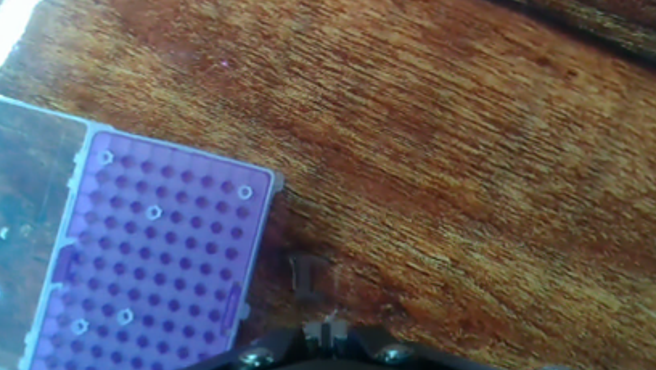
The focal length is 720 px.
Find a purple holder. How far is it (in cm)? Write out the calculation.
Position in the image: (143, 309)
Endpoints: (52, 262), (244, 315)
Apparent size = sqrt((244 - 52)^2 + (315 - 262)^2) = 199 px
Physical size ≈ 8.5 cm
Distance = focal length * physical size / apparent size = 720 * 8.5 / 199 = 30.8 cm
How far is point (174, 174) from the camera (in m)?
0.310
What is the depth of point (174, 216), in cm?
30.8
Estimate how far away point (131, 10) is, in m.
0.363
